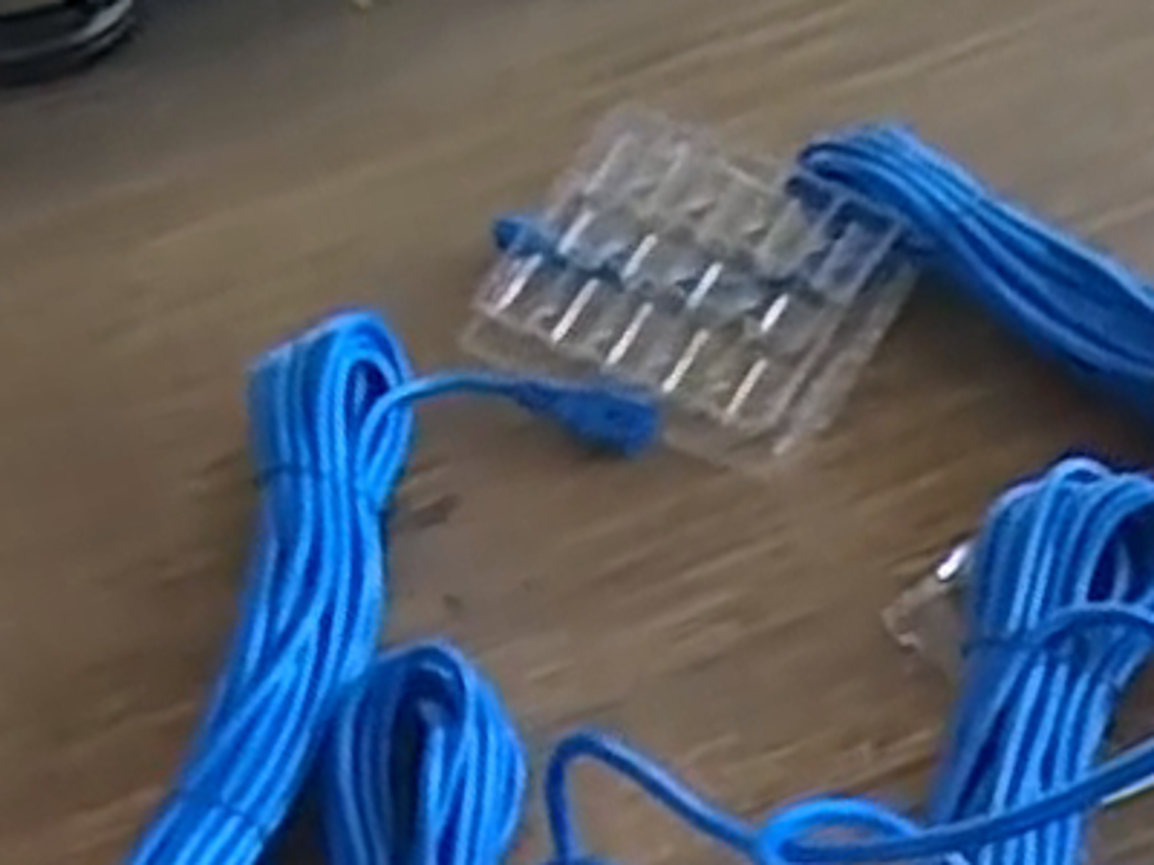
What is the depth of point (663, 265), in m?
0.93
